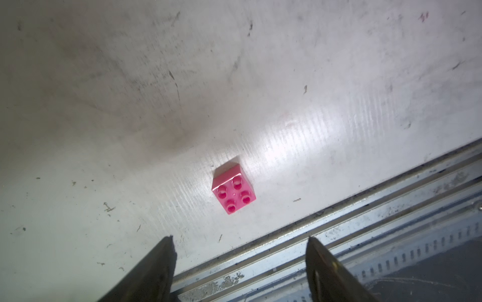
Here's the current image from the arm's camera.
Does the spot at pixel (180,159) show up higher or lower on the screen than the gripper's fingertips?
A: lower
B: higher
B
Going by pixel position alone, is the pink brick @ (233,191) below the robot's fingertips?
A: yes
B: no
B
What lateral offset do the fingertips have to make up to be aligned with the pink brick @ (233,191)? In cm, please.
left 0.6 centimetres
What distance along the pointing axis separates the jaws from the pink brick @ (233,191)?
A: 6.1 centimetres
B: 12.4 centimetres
A
